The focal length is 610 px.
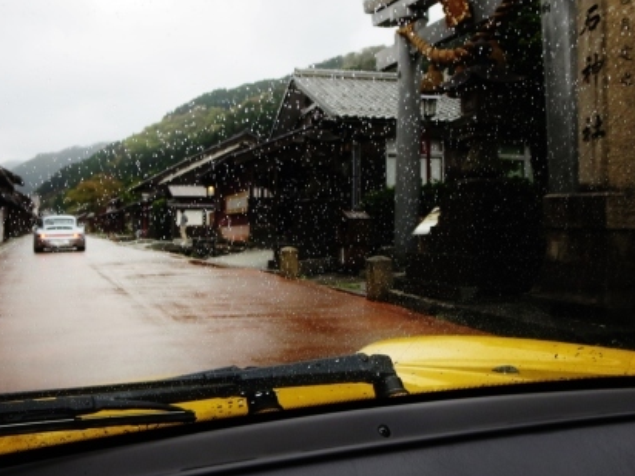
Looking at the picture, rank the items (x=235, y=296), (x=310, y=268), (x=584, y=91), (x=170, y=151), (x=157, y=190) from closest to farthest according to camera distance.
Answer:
(x=584, y=91) → (x=235, y=296) → (x=310, y=268) → (x=157, y=190) → (x=170, y=151)

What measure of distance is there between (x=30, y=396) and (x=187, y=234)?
3469 centimetres

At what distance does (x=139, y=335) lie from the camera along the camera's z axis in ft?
21.9

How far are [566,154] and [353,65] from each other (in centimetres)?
2839

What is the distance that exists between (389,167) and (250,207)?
687 centimetres

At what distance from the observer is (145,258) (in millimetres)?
22489

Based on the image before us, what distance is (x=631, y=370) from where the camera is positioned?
2.12m

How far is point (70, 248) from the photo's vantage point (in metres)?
28.4

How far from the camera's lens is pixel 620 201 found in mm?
6277

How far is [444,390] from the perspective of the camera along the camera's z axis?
1777 millimetres

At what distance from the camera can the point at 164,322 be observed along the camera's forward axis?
7524 mm

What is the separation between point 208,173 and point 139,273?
701 inches

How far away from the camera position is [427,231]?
32.9 feet

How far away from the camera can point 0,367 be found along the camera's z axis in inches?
199

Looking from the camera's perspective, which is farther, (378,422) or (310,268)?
(310,268)

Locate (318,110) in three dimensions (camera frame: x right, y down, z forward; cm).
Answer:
(1, -487, 2319)

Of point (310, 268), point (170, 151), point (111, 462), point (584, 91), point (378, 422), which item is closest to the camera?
point (111, 462)

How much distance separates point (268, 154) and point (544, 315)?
1542 centimetres

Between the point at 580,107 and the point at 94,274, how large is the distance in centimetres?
1173

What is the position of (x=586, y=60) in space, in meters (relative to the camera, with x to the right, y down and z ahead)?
(2.76, -1.84, 6.59)

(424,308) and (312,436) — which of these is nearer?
(312,436)

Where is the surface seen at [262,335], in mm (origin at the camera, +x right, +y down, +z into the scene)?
(-613, 1064, 6793)

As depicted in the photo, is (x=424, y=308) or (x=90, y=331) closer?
(x=90, y=331)
